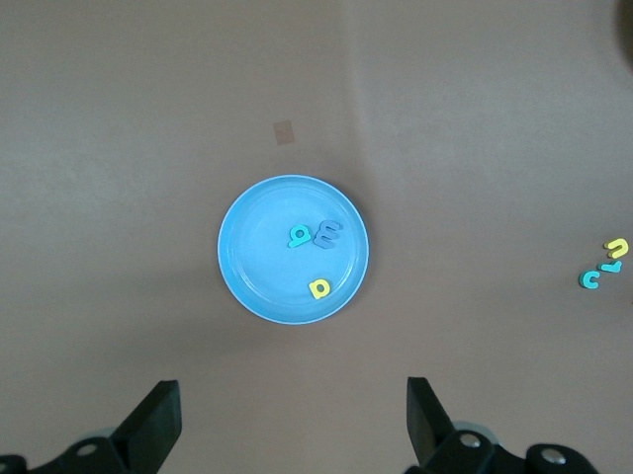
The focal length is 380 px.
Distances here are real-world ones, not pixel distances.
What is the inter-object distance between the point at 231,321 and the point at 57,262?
259 millimetres

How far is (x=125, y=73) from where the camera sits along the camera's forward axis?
502mm

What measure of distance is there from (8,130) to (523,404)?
31.97 inches

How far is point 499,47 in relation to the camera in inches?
19.24

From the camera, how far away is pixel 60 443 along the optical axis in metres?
0.569

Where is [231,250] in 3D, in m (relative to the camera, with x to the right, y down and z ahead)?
(-0.117, 0.012, 0.512)

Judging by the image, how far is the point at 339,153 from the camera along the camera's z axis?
1.671 ft

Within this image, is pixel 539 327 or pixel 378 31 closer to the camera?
pixel 378 31

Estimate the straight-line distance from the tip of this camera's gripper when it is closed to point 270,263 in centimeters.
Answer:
36.5

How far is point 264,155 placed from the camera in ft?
1.679

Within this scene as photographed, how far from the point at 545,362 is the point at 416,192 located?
30.6 centimetres

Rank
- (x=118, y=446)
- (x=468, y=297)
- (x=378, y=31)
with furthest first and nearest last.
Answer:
(x=468, y=297) → (x=378, y=31) → (x=118, y=446)

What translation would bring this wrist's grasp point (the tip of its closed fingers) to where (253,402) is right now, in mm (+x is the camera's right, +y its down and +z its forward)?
(-85, 172, 391)

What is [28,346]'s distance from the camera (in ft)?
1.809

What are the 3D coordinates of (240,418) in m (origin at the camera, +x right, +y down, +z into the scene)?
(-0.115, 0.259, 0.558)

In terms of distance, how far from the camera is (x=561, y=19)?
1.585 feet

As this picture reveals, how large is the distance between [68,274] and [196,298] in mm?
184

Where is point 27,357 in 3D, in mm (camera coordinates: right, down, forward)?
(-426, 170, 553)

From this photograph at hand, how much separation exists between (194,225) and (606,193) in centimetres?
55.8

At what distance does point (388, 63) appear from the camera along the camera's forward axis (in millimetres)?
494

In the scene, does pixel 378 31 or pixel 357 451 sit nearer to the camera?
pixel 378 31

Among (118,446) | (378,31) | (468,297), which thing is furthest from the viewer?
(468,297)

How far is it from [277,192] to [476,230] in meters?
0.273

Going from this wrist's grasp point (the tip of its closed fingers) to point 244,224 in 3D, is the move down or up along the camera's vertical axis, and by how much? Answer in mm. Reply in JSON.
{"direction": "up", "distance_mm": 85}

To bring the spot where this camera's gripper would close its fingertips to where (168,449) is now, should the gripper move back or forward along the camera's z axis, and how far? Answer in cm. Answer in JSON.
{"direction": "back", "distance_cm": 2.8}

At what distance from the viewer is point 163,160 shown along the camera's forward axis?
0.515 m

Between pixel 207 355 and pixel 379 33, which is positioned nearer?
pixel 379 33
